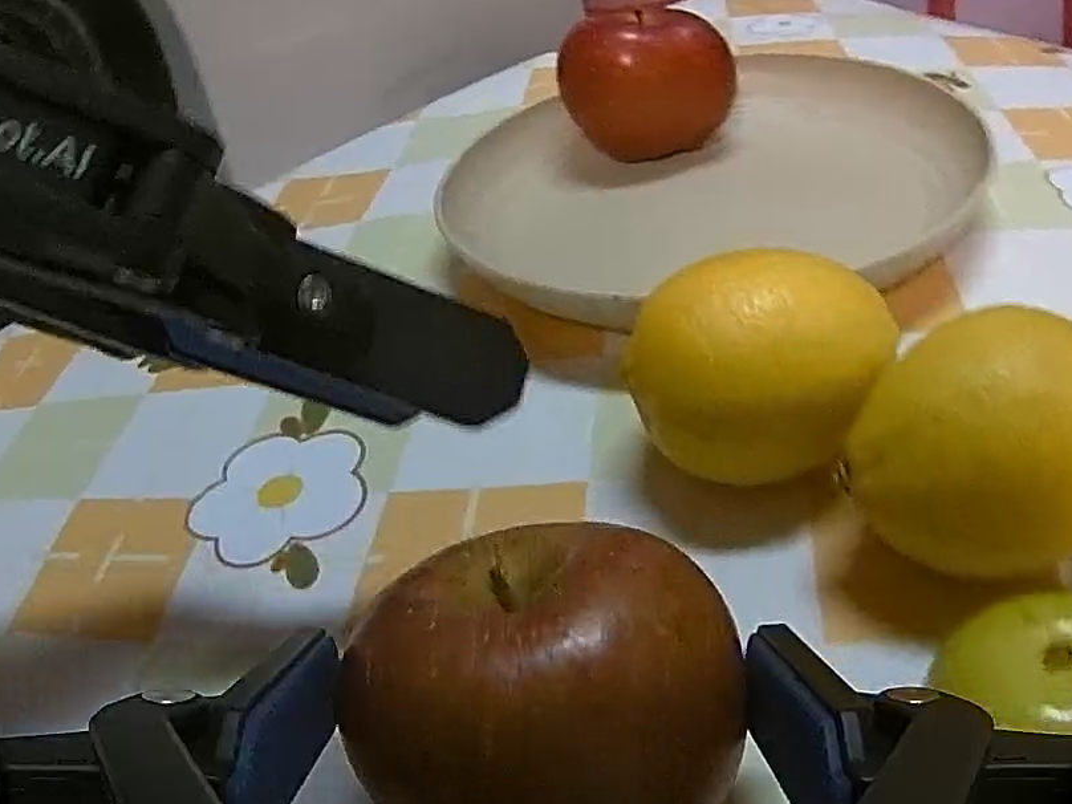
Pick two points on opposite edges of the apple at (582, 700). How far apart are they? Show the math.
True size: about 5.3 cm
Edge pixels: (344, 741), (743, 673)
Size in pixels = sqrt((743 - 344)^2 + (741 - 673)^2) = 405 px
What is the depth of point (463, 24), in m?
1.15
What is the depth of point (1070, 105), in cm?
37.5
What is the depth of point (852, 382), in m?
0.21
